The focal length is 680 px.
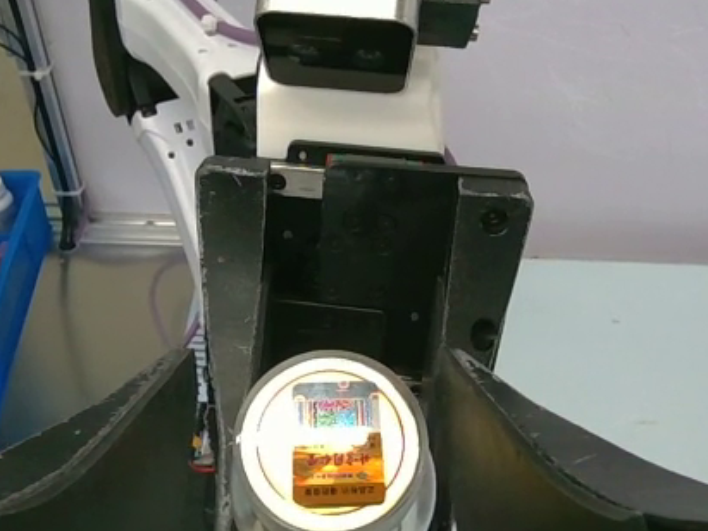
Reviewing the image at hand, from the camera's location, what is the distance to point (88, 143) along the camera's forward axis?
0.797m

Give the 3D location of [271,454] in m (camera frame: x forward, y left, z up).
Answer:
(0.131, 0.016, -0.037)

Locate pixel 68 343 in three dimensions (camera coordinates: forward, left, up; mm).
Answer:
(732, 319, -87)

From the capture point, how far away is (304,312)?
228 millimetres

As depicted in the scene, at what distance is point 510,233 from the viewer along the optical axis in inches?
7.73

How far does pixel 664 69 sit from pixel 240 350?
0.719 meters

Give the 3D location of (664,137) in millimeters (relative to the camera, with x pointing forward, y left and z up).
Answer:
(822, -368, 152)

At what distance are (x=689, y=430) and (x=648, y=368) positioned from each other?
82 mm

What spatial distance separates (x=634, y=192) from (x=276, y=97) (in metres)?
0.767

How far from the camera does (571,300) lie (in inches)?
32.53

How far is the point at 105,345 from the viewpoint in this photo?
2.407 ft

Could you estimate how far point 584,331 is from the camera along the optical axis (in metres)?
0.791

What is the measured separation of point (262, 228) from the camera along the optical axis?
199 mm

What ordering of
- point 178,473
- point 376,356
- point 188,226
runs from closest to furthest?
point 178,473
point 376,356
point 188,226

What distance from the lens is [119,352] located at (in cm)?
72.8

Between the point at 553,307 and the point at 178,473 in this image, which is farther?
the point at 553,307

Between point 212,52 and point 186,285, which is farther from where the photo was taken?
point 186,285

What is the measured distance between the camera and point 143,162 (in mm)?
819

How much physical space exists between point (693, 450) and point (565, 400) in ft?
0.421

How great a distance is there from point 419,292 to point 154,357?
0.564 meters

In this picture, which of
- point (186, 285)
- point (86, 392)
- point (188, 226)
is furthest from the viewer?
point (186, 285)

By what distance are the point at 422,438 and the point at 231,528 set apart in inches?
3.05
